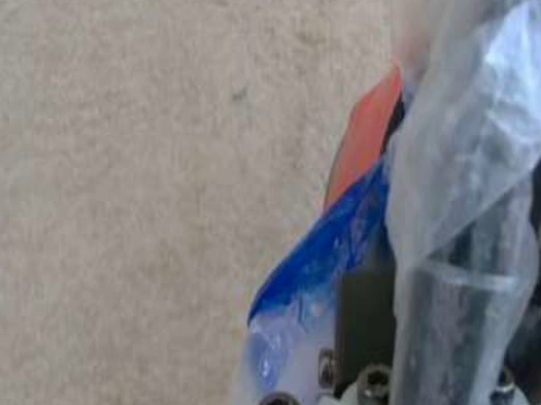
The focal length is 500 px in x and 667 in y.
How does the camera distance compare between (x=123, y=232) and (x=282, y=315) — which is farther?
(x=123, y=232)

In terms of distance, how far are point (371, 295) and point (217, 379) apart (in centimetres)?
31.2

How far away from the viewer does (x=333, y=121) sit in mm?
443

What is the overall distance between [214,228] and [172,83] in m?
0.093

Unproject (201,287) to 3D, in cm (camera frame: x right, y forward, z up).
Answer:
(-5.3, 41.7, -5.1)

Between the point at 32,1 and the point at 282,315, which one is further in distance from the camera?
the point at 32,1

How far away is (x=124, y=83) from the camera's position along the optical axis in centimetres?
42.4

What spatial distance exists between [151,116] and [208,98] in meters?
0.046

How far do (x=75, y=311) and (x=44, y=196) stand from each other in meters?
0.069

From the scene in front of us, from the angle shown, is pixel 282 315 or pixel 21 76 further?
pixel 21 76

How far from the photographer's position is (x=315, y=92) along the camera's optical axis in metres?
0.443

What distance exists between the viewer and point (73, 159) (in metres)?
0.415

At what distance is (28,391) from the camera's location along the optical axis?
1.300 ft

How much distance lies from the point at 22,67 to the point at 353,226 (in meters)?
0.343

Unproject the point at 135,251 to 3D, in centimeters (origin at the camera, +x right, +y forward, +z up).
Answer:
(-10.3, 41.4, -3.0)

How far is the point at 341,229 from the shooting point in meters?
0.157

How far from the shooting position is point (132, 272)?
41.3 cm

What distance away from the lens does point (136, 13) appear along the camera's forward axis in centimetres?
42.9

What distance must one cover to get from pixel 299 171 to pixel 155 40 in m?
0.138

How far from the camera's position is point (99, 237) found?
41.2 cm

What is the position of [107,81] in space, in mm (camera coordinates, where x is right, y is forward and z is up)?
(-123, 423, 69)
